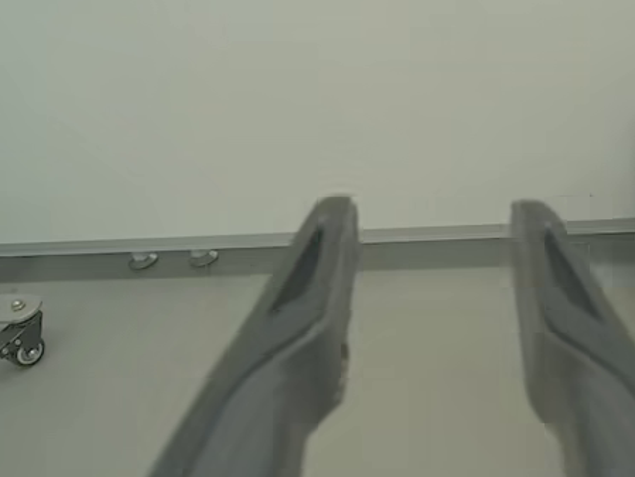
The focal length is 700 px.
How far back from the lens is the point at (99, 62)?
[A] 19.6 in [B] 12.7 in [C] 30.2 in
C
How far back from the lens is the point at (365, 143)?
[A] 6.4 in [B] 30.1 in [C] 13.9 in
B
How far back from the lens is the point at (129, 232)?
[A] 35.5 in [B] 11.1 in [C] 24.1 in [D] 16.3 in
A
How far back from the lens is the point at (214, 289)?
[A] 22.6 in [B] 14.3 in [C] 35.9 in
C
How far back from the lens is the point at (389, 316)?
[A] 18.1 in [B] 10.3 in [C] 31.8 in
C
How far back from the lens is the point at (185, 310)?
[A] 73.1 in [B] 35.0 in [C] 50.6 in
B
